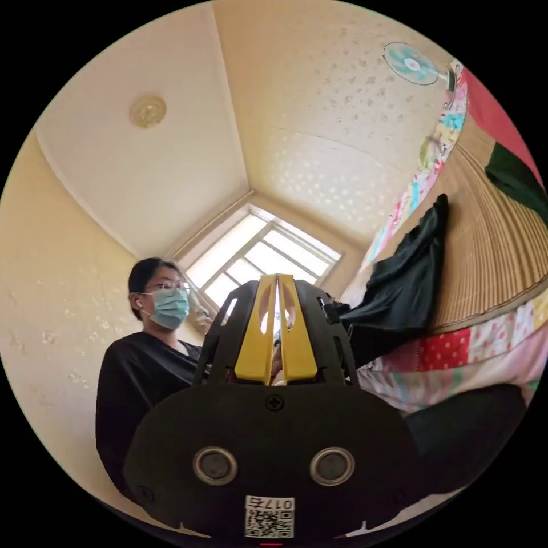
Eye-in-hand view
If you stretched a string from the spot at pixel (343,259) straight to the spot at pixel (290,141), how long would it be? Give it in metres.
1.974
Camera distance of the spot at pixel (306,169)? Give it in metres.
1.992
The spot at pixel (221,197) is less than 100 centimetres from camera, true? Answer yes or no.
No.
